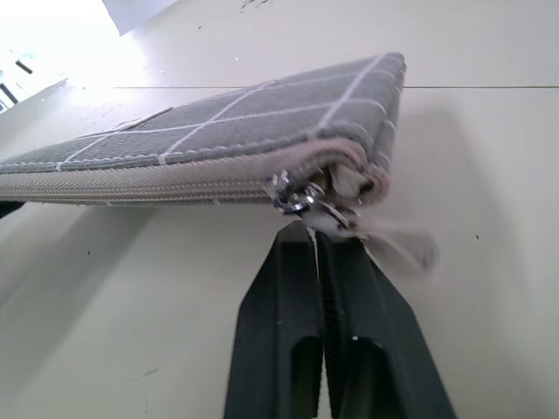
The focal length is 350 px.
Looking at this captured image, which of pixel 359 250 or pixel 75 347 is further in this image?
pixel 75 347

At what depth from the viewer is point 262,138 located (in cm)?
8.7

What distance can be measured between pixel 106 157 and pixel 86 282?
115 millimetres

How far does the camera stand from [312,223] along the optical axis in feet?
0.248

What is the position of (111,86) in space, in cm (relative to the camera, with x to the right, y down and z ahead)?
(-22.5, -16.8, 47.1)

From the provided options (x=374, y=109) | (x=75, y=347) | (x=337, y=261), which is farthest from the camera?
(x=75, y=347)

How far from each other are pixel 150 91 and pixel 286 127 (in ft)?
1.177

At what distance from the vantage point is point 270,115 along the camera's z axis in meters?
0.111

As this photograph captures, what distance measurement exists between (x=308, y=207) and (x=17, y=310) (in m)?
0.205

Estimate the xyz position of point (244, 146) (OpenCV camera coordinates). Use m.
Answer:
(-0.007, -0.015, 0.085)

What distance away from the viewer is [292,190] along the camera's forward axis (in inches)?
2.97

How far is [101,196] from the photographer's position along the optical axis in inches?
3.98

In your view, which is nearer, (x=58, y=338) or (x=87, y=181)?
(x=87, y=181)

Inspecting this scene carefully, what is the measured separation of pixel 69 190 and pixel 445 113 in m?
0.186

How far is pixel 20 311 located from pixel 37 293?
12mm

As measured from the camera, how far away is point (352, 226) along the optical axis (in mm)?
77

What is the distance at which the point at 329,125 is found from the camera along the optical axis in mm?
81

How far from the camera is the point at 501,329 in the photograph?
0.336 ft

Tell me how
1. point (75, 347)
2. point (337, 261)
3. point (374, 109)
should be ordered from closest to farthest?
point (337, 261) → point (374, 109) → point (75, 347)

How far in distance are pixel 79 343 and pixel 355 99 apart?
163 millimetres

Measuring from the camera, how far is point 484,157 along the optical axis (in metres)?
0.156

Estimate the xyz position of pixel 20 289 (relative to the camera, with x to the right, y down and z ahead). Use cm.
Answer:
(-15.5, 4.9, 20.8)

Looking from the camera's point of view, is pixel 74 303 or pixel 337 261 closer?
pixel 337 261
